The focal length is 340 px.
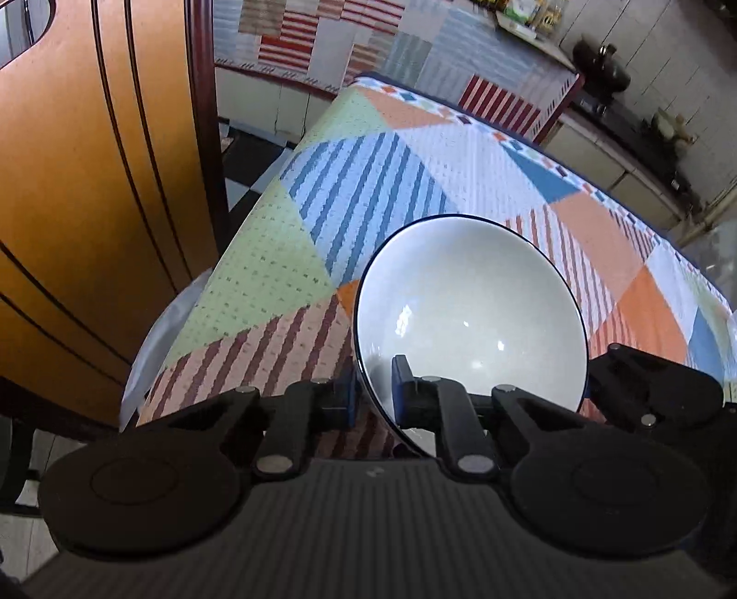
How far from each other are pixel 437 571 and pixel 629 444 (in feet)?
0.173

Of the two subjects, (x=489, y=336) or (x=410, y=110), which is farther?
(x=410, y=110)

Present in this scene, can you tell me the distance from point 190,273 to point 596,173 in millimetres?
1269

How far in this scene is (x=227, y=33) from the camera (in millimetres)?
888

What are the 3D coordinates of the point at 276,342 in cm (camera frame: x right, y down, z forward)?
(-5.0, 3.1, 17.3)

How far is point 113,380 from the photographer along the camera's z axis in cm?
31.7

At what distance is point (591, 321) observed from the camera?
0.245 metres

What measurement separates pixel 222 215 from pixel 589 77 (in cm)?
128.2

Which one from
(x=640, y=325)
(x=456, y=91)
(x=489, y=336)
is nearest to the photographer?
(x=489, y=336)

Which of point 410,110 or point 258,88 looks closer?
point 410,110

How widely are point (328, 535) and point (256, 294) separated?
155mm

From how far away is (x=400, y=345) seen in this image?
15.7cm

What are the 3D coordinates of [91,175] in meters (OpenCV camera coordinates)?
(-0.243, -0.093, 0.212)

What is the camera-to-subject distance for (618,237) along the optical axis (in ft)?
1.075

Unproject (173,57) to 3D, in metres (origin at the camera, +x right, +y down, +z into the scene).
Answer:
(-0.182, -0.207, 0.224)

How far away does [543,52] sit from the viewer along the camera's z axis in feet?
2.428

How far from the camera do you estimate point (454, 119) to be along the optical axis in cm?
33.8

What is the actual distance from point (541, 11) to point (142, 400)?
159.3cm

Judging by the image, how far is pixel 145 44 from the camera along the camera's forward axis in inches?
7.47

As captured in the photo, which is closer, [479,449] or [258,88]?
[479,449]

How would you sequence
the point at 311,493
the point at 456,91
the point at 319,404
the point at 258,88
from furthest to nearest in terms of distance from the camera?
1. the point at 258,88
2. the point at 456,91
3. the point at 319,404
4. the point at 311,493

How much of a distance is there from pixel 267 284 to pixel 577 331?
0.547 ft

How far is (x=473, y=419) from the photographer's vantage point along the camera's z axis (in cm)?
7.6
